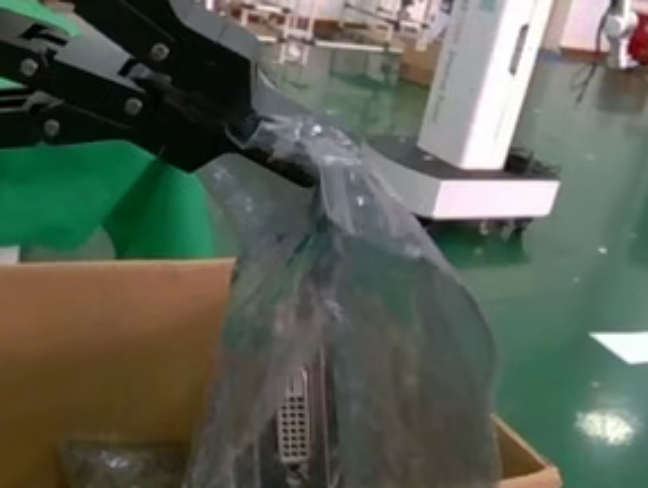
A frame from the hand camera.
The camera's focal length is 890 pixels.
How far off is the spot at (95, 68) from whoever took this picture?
Roughly 21 centimetres.

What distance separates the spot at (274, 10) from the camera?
Roughly 552 centimetres.

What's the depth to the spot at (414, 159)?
Roughly 323 centimetres.

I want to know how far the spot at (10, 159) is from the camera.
Roughly 130 centimetres.

